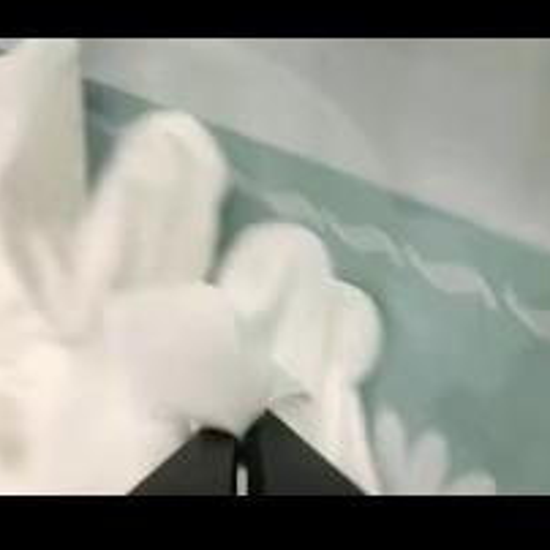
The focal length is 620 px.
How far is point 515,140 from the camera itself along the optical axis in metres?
0.193

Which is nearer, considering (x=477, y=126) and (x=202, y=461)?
(x=202, y=461)

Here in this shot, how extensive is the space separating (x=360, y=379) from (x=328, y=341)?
0.020 meters

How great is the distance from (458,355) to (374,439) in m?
0.050

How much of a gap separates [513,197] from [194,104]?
156mm

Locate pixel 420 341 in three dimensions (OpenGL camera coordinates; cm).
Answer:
(5.4, -2.5, -23.5)

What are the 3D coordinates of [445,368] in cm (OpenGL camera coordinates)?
(6.2, -3.4, -23.0)

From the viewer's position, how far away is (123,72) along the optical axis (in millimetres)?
322

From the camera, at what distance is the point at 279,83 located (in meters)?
0.259

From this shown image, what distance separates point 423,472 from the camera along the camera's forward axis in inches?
9.53

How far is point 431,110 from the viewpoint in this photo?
8.34 inches

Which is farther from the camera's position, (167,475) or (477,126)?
(477,126)

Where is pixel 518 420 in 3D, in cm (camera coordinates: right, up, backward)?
(8.2, -4.9, -21.4)

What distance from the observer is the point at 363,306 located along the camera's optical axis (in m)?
0.247

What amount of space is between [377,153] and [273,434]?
0.380ft

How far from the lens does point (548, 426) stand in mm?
208

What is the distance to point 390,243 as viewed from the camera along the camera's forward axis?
0.776 feet

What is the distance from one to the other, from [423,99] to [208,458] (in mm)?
138

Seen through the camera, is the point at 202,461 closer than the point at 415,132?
Yes

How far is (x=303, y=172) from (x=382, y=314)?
0.217 ft

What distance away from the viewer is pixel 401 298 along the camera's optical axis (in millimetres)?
237
